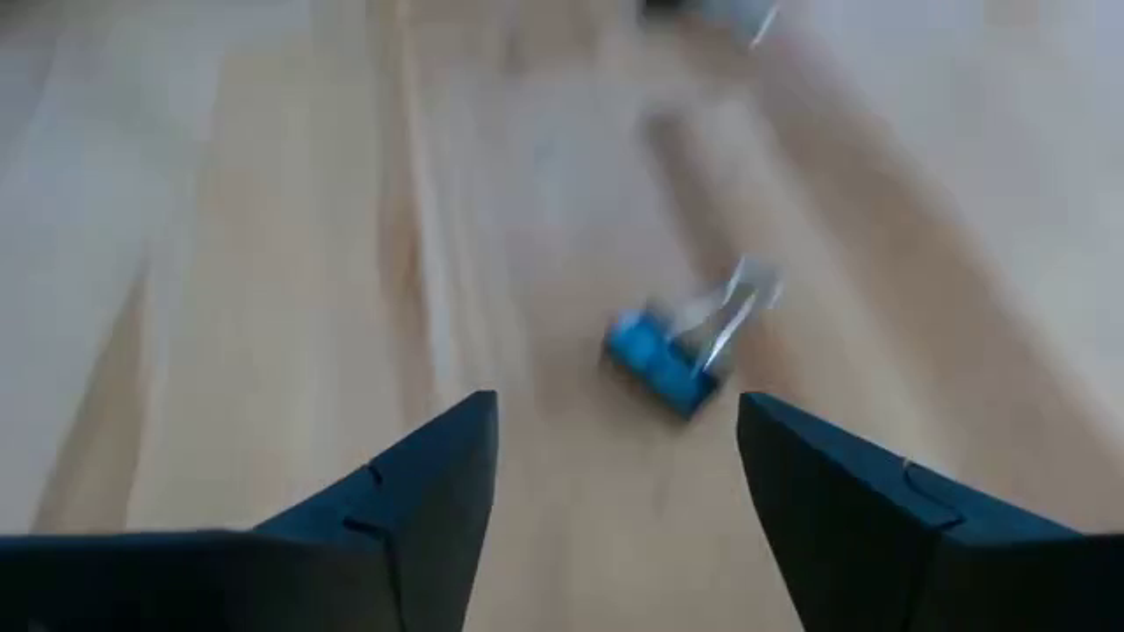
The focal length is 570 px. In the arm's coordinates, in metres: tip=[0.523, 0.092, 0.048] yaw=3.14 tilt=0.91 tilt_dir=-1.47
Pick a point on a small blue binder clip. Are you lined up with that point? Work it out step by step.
Small blue binder clip: pixel (664, 359)
Going straight down, the gripper lands at: (637, 486)
Gap right in the picture ≈ 0.010 m
Gap up in the picture ≈ 0.034 m
Picture right, in the arm's axes = (cos(yaw), sin(yaw)) = (cos(3.14), sin(3.14)) = (-1.000, 0.002)
Picture up, in the arm's axes = (-sin(yaw), cos(yaw)) = (-0.002, -1.000)
Move = gap right × picture right + gap up × picture up = 0.010 × (-1.000, 0.002) + 0.034 × (-0.002, -1.000) = (-0.010, -0.034) m
Target = tip + move = (0.523, 0.092) + (-0.010, -0.034) = (0.513, 0.058) m
Distance to move = √((-0.010)² + (-0.034)²) = 0.035 m
Lined up (within 0.02 m)? 0.035 ≥ 0.02, so no
